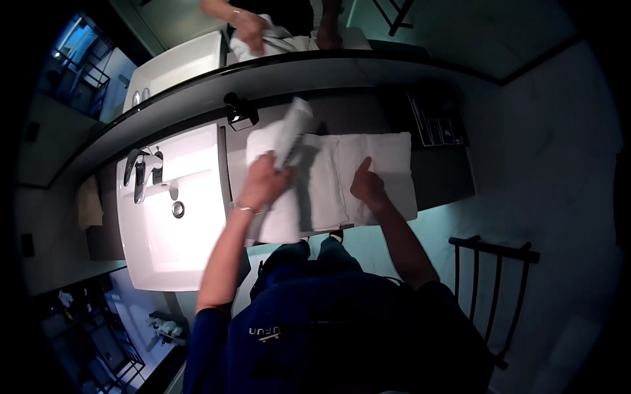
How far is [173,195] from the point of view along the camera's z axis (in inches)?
22.68

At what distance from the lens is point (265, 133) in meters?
0.413

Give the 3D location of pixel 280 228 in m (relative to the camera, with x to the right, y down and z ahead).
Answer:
(-0.082, 0.058, 0.388)

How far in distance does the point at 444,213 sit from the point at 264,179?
36.27 inches

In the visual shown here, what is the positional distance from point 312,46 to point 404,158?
50.5cm

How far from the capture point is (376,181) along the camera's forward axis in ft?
1.559

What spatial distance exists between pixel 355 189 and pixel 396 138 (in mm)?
196

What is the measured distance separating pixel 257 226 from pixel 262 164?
124 millimetres

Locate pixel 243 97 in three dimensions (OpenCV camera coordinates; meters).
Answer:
(-0.223, -0.285, 0.488)

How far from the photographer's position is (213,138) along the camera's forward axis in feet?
1.612

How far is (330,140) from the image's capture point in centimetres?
54.8

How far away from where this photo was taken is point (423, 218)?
3.490 ft

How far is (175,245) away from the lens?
592mm

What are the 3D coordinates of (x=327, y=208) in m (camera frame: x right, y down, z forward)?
(0.013, 0.027, 0.538)

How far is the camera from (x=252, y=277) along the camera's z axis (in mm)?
563

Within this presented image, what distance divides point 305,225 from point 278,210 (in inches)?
6.47

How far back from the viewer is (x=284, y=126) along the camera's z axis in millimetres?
354
